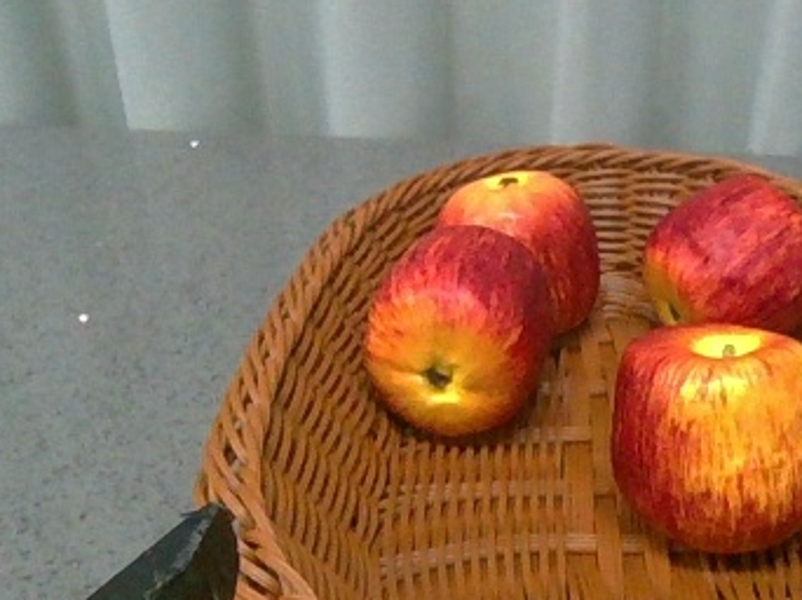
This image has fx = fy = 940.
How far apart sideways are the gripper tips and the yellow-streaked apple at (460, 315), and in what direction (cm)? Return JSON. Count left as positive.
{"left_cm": 3.1}
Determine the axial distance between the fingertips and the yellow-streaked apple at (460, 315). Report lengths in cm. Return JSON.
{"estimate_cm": 19.4}
